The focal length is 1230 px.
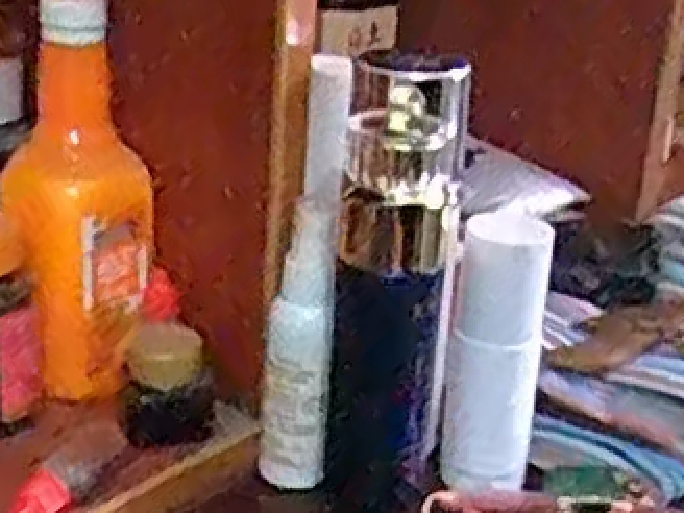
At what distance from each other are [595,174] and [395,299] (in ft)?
1.290

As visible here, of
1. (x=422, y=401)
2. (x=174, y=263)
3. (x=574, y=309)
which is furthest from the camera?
(x=574, y=309)

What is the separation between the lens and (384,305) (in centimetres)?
47.5

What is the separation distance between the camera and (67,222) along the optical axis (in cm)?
52.1

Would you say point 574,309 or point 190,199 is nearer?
point 190,199

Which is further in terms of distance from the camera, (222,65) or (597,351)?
(597,351)

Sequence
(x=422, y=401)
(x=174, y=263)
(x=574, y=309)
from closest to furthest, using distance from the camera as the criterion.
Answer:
(x=422, y=401), (x=174, y=263), (x=574, y=309)

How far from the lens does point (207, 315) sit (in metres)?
0.542

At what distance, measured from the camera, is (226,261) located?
53.0cm

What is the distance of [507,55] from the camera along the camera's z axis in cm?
81.7

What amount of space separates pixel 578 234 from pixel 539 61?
6.80 inches

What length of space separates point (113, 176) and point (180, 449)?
119mm

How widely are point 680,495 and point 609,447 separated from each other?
36mm

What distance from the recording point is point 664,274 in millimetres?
687

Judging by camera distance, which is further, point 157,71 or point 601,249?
point 601,249

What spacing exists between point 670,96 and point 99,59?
42.5 centimetres

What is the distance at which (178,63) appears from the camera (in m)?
0.517

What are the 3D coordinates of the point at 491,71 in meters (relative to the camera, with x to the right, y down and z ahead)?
(0.102, -0.126, 0.837)

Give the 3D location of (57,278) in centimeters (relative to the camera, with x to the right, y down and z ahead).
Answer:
(-12.0, 0.9, 52.3)

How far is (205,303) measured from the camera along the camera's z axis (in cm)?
54.1

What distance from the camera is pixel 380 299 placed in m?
0.475

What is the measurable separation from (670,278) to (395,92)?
27.1 cm

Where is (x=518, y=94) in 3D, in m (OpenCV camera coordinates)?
(0.121, -0.110, 0.837)
